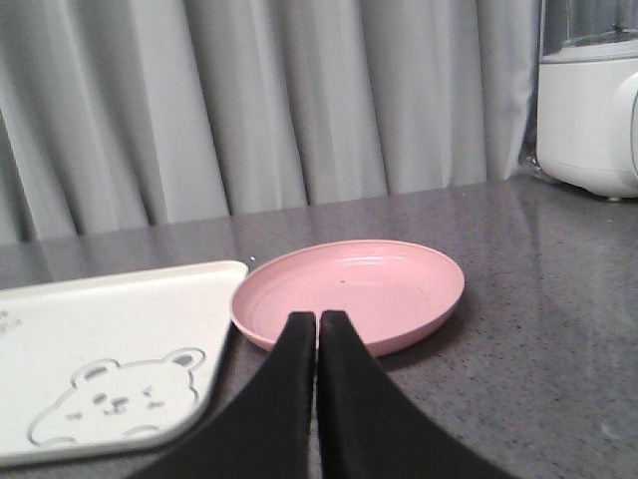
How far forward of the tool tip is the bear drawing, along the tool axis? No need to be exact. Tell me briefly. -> About 18cm along the axis.
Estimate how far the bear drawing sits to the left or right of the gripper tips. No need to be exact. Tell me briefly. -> It's 14cm left.
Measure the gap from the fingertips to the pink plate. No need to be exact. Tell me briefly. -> 34cm from the fingertips.
